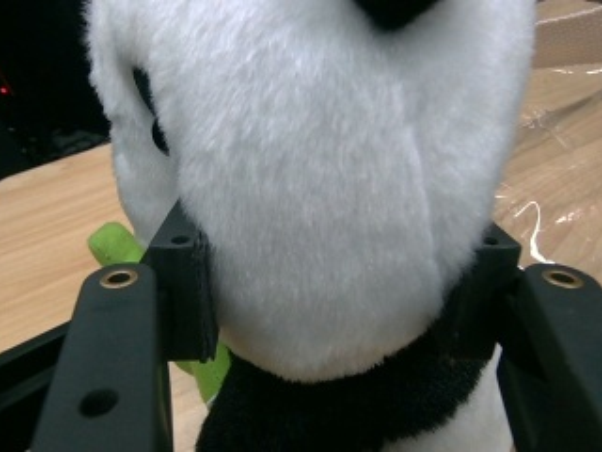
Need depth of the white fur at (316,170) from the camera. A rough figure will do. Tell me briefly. 73mm.
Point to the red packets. I can't tell, because I don't see any red packets.
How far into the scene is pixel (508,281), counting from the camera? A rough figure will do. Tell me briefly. 81mm, roughly.
